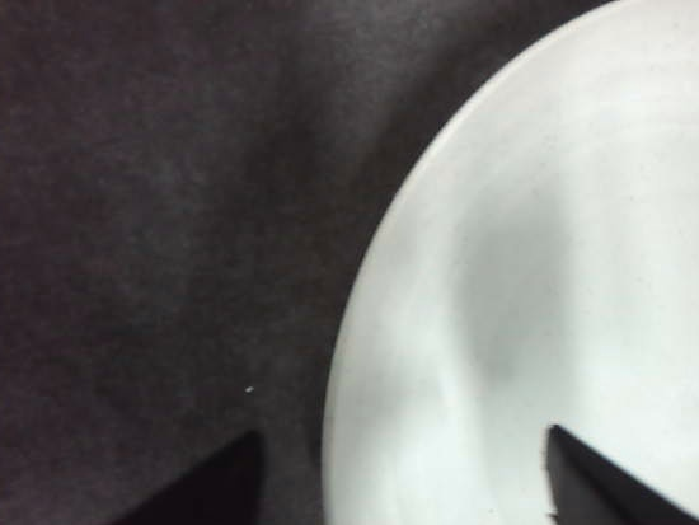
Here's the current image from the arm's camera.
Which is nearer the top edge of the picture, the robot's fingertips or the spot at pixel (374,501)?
The robot's fingertips are nearer the top of the picture than the spot at pixel (374,501).
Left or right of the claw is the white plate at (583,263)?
The side of the gripper that the white plate at (583,263) is on is the right.
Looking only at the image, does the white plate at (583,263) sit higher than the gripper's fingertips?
Yes.
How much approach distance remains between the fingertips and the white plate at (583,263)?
Along the tool axis, the white plate at (583,263) sits beyond the tool tip by 1.4 inches.
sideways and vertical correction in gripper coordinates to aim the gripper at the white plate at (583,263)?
The alignment correction needed for the white plate at (583,263) in gripper coordinates is 1.7 inches right and 1.2 inches up.
